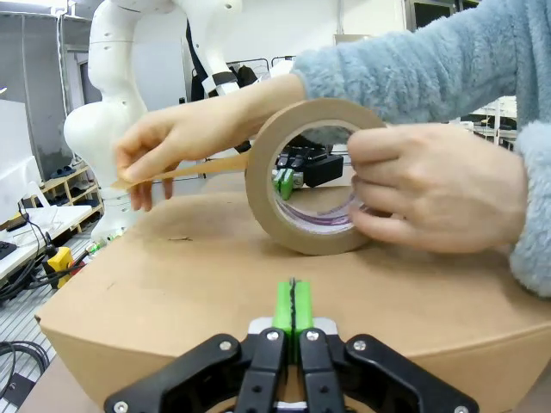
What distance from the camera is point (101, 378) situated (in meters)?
0.161

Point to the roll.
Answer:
[315, 176]

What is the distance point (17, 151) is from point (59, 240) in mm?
455

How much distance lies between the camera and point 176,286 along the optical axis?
0.641 feet

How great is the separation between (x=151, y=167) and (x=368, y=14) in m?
4.241

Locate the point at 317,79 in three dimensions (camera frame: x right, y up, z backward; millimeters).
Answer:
(38, 121, -258)

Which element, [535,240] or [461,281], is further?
[461,281]

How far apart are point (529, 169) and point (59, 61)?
13.033 ft

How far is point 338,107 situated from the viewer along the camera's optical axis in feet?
0.628

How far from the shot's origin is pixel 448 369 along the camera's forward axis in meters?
0.126

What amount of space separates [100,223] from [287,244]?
673mm

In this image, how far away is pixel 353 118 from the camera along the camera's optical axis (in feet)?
0.636

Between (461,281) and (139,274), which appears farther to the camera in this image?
(139,274)

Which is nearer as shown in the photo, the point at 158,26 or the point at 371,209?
the point at 371,209

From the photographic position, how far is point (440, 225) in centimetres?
15.9

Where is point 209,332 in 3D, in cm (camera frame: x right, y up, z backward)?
(-3.6, -6.4, -15.4)

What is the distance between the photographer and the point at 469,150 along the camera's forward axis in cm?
14.9

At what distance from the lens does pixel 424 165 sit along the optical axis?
15.8 cm
